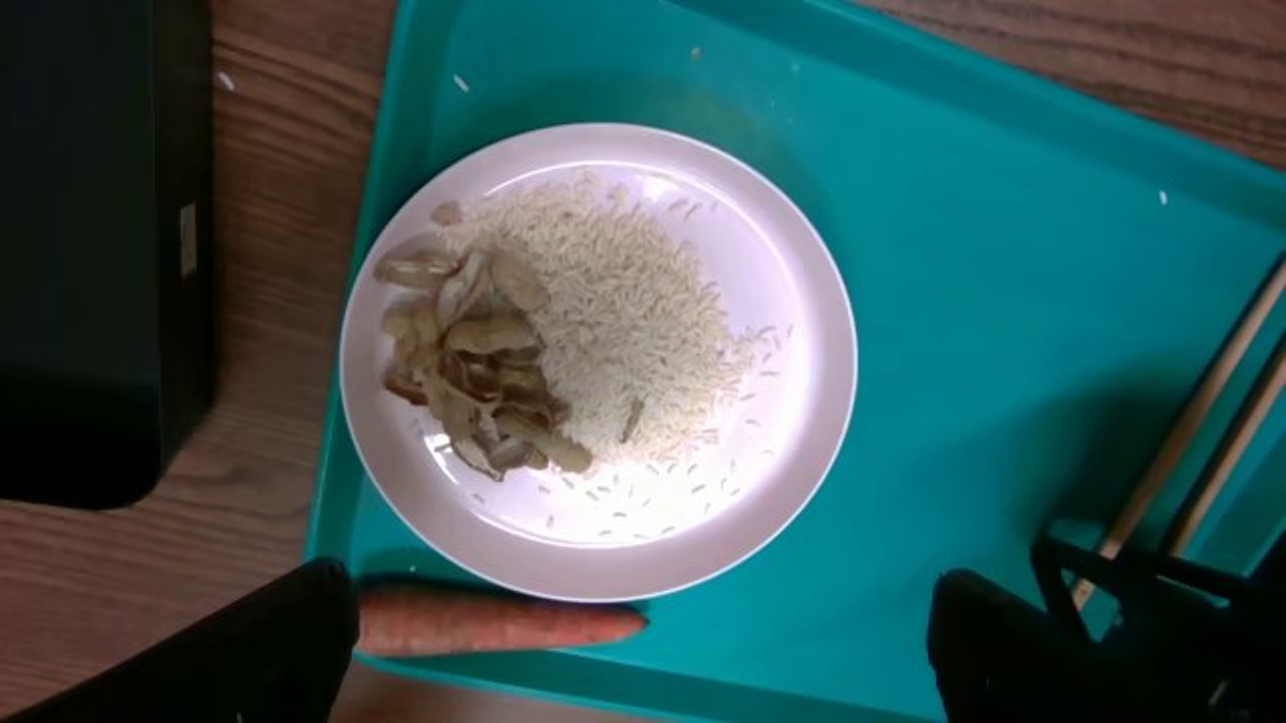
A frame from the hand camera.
Find the true width of the white plate at pixel (635, 543). (in cm)
That'd be about 18.4 cm.
distance camera the white plate at pixel (635, 543)
(in cm)
Estimated at 27.8 cm.
